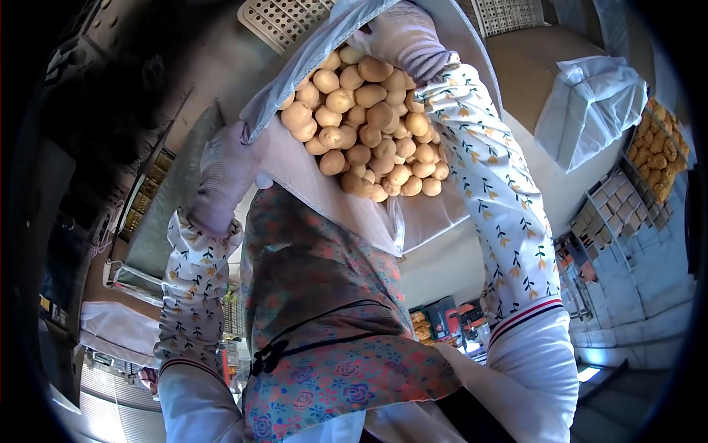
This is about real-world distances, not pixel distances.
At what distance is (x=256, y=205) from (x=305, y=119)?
26.1cm

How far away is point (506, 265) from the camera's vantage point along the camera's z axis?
0.178 metres

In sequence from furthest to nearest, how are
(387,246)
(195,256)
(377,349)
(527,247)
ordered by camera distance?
(387,246) > (377,349) > (195,256) > (527,247)

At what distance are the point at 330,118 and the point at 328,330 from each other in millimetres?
330

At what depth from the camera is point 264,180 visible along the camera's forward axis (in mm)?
281

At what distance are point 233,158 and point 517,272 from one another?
0.974 ft

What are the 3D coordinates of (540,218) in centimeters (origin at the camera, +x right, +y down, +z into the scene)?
(19.0, -0.3, 17.6)

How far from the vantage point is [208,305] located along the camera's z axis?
22.1 centimetres

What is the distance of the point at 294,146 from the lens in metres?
0.361

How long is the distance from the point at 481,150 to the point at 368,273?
1.211 ft

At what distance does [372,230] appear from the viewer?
477 millimetres

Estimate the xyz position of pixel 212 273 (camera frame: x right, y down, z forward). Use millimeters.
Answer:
(-156, 56, 211)

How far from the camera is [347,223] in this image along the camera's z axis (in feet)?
1.310

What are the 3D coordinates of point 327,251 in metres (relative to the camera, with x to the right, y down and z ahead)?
(-0.058, 0.064, 0.485)

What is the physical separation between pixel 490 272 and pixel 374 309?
0.662 ft

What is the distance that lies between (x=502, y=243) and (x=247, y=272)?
0.442m

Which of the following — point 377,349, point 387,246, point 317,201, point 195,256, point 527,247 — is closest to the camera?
point 527,247

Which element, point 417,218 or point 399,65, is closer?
point 399,65

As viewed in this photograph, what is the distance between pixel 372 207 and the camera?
0.557 meters

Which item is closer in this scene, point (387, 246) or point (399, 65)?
point (399, 65)

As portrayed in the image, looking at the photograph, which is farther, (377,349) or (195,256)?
(377,349)

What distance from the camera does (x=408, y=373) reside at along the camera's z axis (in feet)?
0.589

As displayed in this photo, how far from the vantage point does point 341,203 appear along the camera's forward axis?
423mm
